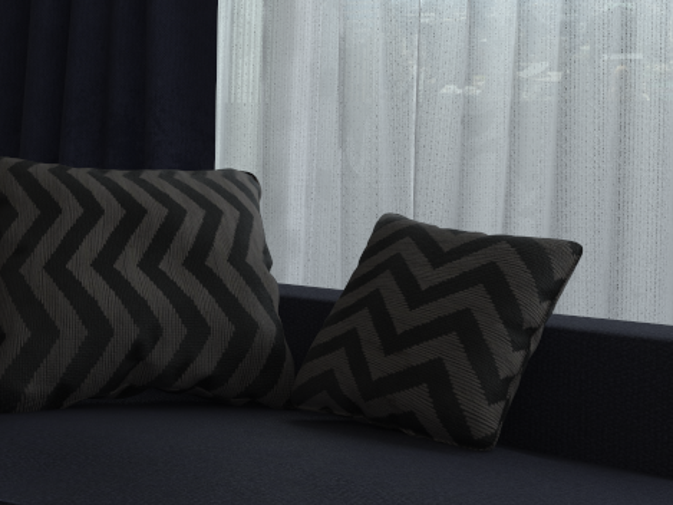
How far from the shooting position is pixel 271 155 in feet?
10.6

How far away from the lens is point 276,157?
3245mm

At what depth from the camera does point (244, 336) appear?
226 cm

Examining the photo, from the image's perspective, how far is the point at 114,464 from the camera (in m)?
1.77

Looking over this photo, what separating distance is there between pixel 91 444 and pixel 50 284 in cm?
40

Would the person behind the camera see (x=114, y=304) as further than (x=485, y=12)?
No

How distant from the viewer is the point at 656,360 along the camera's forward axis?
2.01m

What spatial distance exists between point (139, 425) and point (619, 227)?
1.19 meters

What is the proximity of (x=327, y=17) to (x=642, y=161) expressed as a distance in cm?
90

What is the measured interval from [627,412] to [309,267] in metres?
1.28

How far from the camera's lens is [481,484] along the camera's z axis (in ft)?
5.66

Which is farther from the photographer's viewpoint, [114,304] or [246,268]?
[246,268]

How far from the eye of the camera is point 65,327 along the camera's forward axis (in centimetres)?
214

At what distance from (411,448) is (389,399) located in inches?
4.1

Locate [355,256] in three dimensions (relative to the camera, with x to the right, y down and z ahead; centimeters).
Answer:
(4, 1, 311)

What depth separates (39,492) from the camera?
168 cm

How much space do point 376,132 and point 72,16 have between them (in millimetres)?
1027

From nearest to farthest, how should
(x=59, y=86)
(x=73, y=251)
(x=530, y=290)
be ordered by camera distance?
(x=530, y=290), (x=73, y=251), (x=59, y=86)

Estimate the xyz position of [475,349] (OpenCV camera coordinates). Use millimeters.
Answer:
(214, 146, 2008)

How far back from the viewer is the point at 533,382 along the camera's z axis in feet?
7.00

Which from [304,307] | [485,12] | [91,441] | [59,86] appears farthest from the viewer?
[59,86]

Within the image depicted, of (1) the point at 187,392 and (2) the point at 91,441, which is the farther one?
(1) the point at 187,392

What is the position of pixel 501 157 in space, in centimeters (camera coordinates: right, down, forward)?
(38, -22, 292)
